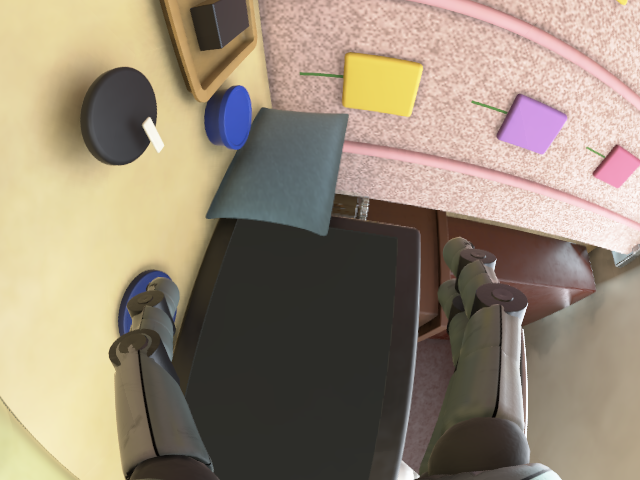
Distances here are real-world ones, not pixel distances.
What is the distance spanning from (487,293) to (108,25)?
0.962ft

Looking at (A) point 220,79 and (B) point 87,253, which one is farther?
(A) point 220,79

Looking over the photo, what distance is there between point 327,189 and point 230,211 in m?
0.144

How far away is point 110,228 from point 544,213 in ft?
3.376

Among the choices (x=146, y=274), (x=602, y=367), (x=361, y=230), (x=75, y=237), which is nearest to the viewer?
(x=75, y=237)

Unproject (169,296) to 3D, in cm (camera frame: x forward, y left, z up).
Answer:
(11.2, 7.0, -2.6)

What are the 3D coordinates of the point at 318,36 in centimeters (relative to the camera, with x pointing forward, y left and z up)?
(40.7, 0.3, 37.5)

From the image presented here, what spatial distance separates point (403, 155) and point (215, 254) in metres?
0.477

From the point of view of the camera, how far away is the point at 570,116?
0.383m

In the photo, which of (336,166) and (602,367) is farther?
(602,367)

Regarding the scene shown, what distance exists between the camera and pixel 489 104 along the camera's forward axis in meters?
0.446

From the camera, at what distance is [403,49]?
1.311 feet

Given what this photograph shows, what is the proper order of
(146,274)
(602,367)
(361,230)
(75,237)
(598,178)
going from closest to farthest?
(75,237) < (146,274) < (361,230) < (598,178) < (602,367)

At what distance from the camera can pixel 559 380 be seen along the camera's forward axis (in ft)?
3.501

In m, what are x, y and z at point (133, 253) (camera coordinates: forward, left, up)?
(0.230, 0.187, -0.014)

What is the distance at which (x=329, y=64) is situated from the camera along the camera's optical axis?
458 mm

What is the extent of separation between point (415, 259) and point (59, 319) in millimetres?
415

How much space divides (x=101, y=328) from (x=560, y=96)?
822 millimetres

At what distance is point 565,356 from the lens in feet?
3.565

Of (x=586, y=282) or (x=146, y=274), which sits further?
(x=586, y=282)

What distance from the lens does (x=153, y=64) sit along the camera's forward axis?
194 mm

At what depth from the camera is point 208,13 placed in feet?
0.685

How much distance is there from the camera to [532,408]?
3.979 ft
